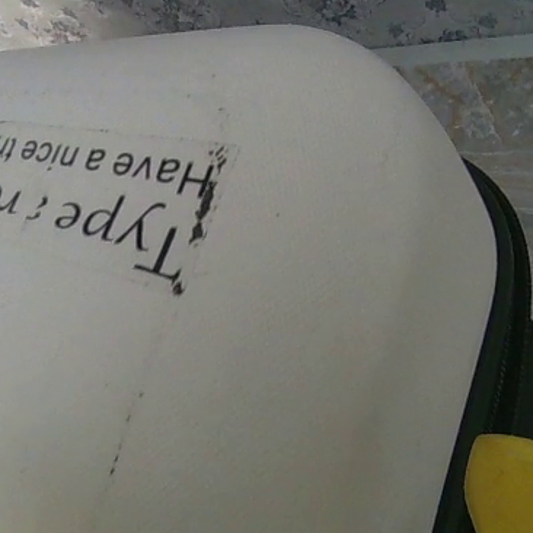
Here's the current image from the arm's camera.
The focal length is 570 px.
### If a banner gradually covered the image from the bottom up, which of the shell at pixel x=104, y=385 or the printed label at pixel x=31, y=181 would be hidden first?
The shell

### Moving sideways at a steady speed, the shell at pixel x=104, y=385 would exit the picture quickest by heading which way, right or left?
Left

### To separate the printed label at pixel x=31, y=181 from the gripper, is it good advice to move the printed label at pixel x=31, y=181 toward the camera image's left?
Yes

